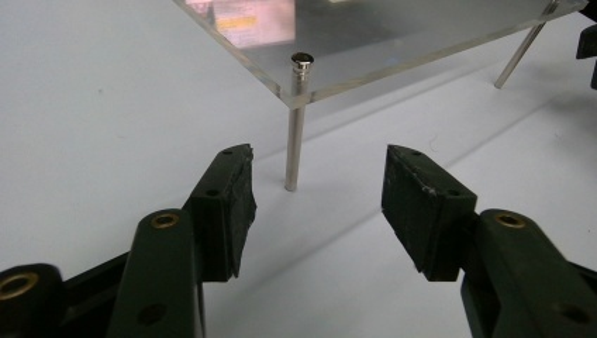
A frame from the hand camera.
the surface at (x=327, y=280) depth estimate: 13.1 centimetres
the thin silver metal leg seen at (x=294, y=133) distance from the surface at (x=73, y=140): 10.7 centimetres
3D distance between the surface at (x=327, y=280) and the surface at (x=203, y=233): 7.5 centimetres
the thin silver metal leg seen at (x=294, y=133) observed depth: 12.5 centimetres
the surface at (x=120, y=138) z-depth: 14.9 centimetres
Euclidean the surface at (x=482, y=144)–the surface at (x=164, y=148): 20.1 centimetres
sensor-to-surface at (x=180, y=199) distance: 13.8 centimetres
